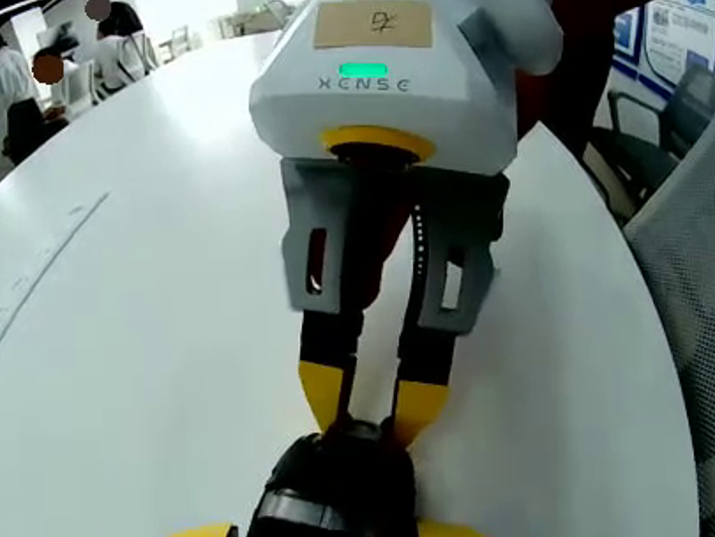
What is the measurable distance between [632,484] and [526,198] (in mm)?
260

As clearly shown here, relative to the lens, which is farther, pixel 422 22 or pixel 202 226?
pixel 202 226

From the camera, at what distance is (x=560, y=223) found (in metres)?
0.301

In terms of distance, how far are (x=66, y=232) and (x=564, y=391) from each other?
0.508 meters

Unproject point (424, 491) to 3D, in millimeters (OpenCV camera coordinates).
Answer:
(33, 103, 152)

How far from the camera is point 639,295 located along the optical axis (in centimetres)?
23.8

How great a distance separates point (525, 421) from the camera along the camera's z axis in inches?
6.88

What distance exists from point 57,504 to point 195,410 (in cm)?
11.6

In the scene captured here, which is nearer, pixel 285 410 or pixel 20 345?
pixel 285 410

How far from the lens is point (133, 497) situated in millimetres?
147

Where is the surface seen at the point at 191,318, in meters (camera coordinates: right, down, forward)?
(-0.113, 0.031, 0.237)

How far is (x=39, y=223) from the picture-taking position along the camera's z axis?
15.18 inches

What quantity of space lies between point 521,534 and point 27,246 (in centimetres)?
57.2

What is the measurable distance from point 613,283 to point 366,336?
0.202 metres

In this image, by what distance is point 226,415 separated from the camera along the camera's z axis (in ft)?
0.604

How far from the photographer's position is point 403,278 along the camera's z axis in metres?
0.254

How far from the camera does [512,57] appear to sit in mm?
83

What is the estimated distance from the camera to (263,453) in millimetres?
169

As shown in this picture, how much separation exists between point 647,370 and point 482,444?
0.137 meters

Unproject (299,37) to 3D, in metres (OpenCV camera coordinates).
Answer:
(-0.014, -0.062, 0.085)

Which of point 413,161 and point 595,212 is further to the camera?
point 595,212

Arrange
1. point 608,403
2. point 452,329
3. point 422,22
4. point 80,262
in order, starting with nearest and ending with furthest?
point 422,22
point 452,329
point 608,403
point 80,262

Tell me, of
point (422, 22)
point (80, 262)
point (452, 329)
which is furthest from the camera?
point (80, 262)
